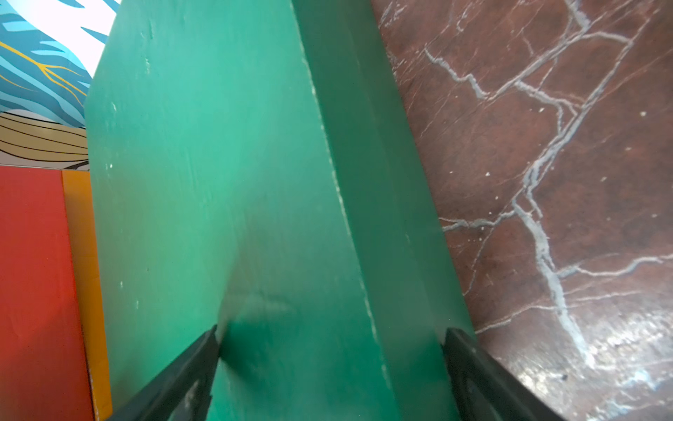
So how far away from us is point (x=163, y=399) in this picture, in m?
Approximately 0.065 metres
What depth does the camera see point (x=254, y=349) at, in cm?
Approximately 9.4 centimetres
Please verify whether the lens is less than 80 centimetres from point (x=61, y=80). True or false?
True
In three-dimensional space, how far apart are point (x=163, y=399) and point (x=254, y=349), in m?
Approximately 0.033 metres
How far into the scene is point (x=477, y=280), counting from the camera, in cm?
Approximately 14.5 centimetres
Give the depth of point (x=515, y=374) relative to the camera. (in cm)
Approximately 13.5 centimetres
